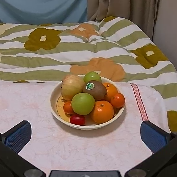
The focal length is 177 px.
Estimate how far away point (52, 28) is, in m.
1.26
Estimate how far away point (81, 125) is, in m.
0.41
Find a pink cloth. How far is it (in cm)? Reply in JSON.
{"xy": [25, 105], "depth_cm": 48.0}
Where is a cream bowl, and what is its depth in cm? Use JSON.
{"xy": [56, 115], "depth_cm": 41.0}
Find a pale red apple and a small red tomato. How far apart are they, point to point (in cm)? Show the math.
Pale red apple: pixel (72, 86), depth ≈ 44.9 cm
Small red tomato: pixel (77, 119), depth ≈ 41.0 cm
Offset in the image plane ≈ 7.8 cm
Depth offset = 44.9 - 41.0 = 3.9 cm
Straight-line distance = sqrt(offset in the image plane^2 + depth offset^2) = sqrt(7.8^2 + 3.9^2) = 8.7 cm
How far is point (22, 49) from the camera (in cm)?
108.7
